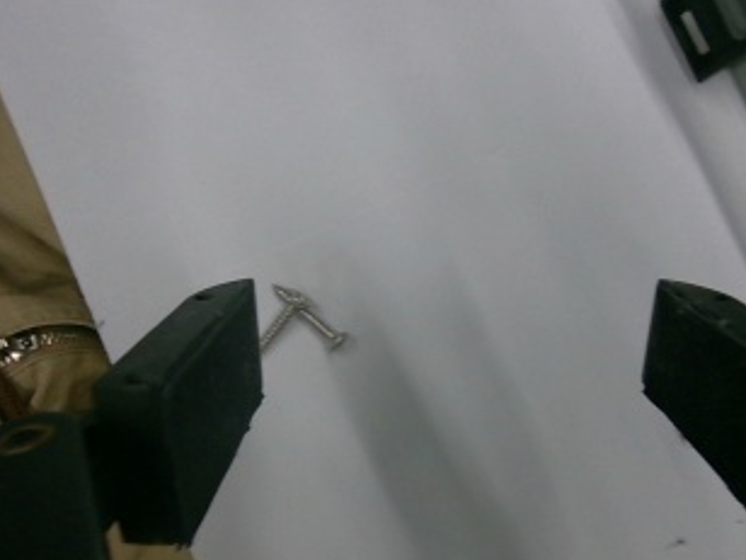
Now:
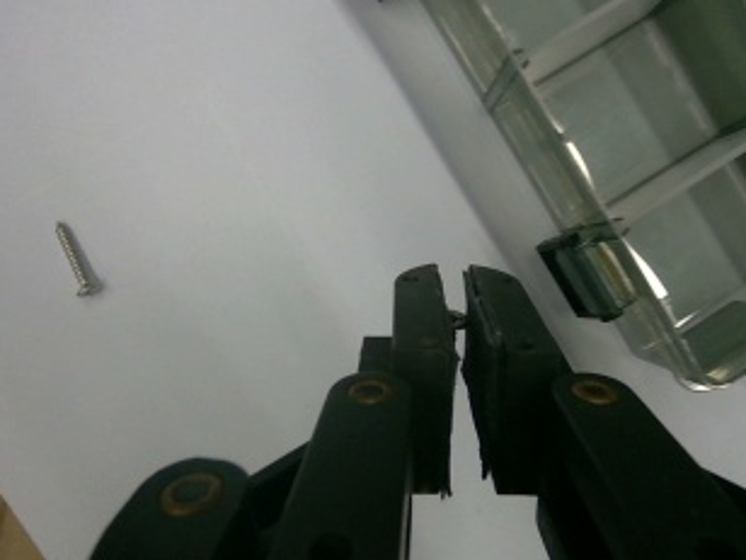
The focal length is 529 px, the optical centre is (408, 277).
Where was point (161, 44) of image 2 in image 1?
[453, 98]
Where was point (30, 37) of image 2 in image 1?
[315, 74]
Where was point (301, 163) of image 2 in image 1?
[590, 246]
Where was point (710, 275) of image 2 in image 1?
out of view
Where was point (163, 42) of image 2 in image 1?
[456, 96]
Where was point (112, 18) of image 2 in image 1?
[405, 64]
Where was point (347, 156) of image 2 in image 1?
[641, 245]
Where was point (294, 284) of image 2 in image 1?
[566, 382]
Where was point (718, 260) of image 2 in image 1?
out of view
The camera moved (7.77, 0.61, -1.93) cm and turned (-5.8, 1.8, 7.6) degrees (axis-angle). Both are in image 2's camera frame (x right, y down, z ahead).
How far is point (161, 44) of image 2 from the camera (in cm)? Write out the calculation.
Match in image 1: (453, 98)
Lens distortion: small
Corrected for the turn = (453, 98) rotated by (5.8, -1.8, -7.6) degrees = (409, 33)
Disparity in x = 409 − 161 = 248 px
Pixels from centre = 409 − 408 = 1 px
Depth = (focal length × move right − pixels from centre × move ahead) ÷ disparity = (529 × 7.77 − 1 × (-1.93)) ÷ 248 = (4110.33 − (-1.93)) ÷ 248 = 4112.26 ÷ 248 = 16.6 cm
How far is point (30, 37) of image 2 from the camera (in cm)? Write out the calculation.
Match in image 1: (315, 74)
Lens distortion: small
Corrected for the turn = (315, 74) rotated by (5.8, -1.8, -7.6) degrees = (262, 25)
Disparity in x = 262 − 30 = 232 px
Pixels from centre = 262 − 408 = -146 px
Depth = (focal length × move right − pixels from centre × move ahead) ÷ disparity = (529 × 7.77 − (-146) × (-1.93)) ÷ 232 = (4110.33 − 281.78) ÷ 232 = 3828.55 ÷ 232 = 16.5 cm
